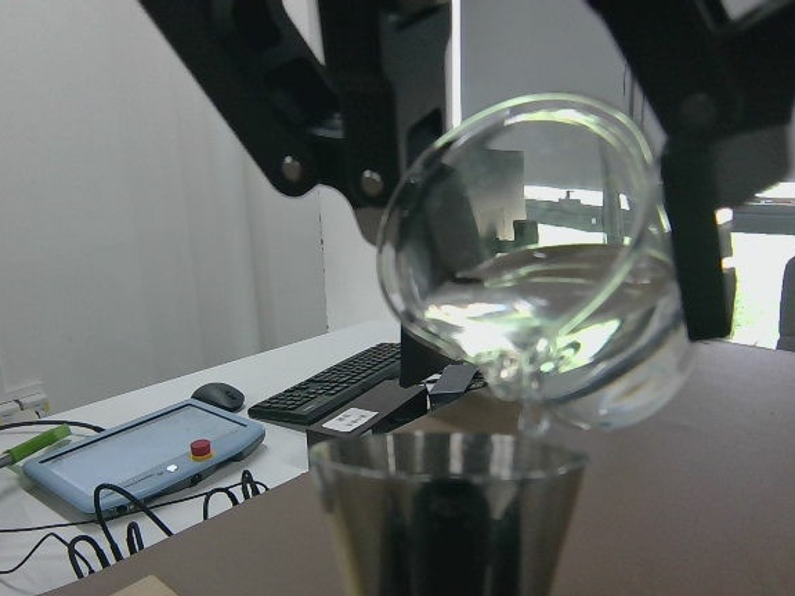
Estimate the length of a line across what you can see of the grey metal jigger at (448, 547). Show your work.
Actual span ≈ 4.0 cm
Endpoints: (339, 547), (563, 547)
Apparent span = 563 - 339 = 224 px
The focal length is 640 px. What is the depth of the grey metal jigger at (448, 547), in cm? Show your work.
Depth = focal length · actual span / apparent span = 640 · 4.0 / 224 = 11.4 cm
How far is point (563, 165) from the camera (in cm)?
12.9
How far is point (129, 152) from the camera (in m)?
2.492
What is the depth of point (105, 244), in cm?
248.8
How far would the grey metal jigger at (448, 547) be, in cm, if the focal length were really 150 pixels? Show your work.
Depth = focal length · actual span / apparent span = 150 · 4.0 / 224 = 2.7 cm
